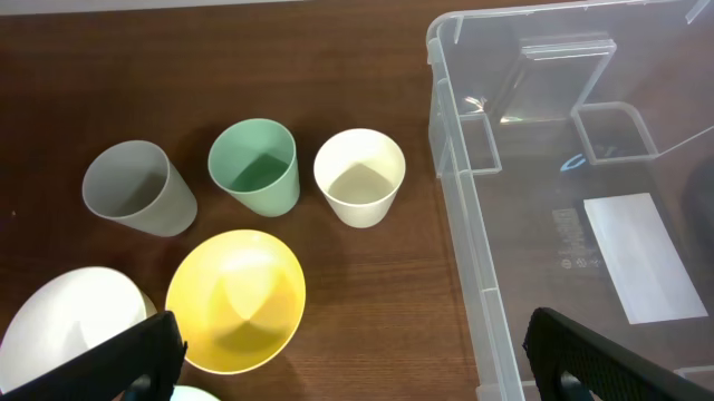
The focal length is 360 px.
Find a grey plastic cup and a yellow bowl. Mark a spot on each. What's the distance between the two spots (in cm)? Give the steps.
Grey plastic cup: at (137, 195), depth ≈ 36.0 cm
Yellow bowl: at (237, 289), depth ≈ 35.1 cm
Gap across the image ≈ 13.7 cm
Depth gap = 36.0 - 35.1 = 0.9 cm
Total distance = √(gap across the image² + depth gap²) = √(13.7² + 0.9²) = 13.7 cm
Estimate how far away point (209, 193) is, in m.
0.399
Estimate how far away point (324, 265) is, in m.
0.362
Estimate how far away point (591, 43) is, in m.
0.334
